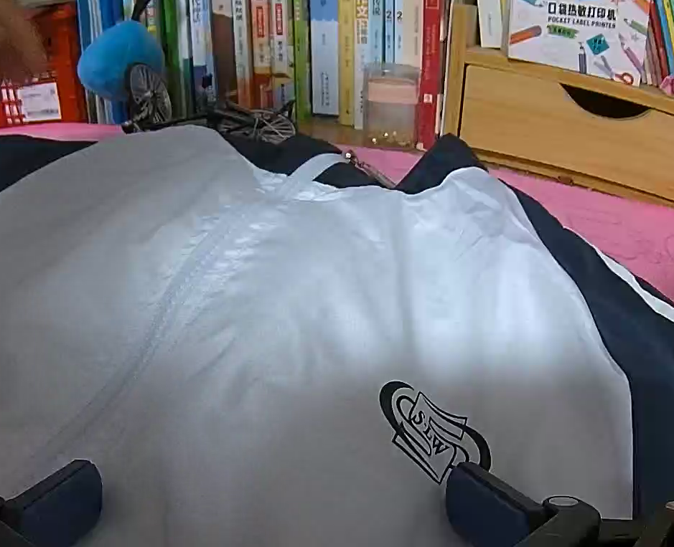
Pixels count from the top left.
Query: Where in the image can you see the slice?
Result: This photo doesn't show any slice.
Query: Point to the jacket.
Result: (265, 308)
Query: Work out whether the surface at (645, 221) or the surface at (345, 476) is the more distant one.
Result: The surface at (645, 221) is deeper.
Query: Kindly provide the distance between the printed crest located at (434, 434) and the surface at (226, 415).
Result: approx 6.3 centimetres
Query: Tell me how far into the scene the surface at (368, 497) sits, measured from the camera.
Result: Somewhere near 13.6 centimetres.
